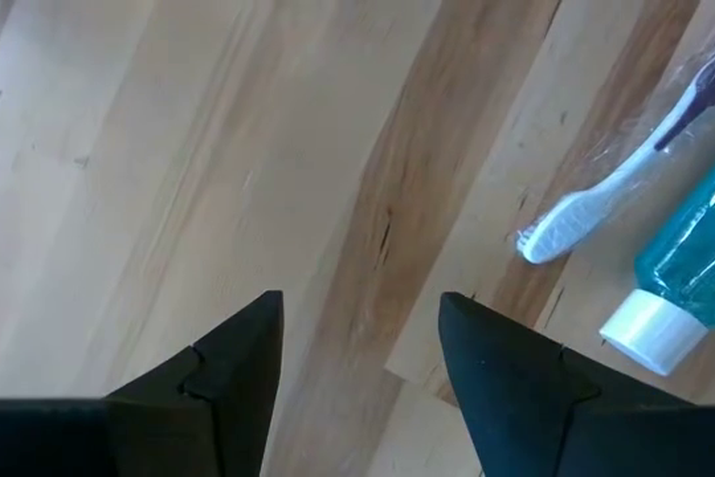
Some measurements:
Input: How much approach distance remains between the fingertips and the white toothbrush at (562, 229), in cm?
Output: Approx. 5.5 centimeters.
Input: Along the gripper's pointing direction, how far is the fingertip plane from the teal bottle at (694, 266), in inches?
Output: 1.2 inches or so.
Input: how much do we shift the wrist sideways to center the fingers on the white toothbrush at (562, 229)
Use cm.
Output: Best guess: 8.0 centimeters right.
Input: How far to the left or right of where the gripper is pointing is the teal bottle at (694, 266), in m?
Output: 0.112 meters right or so.
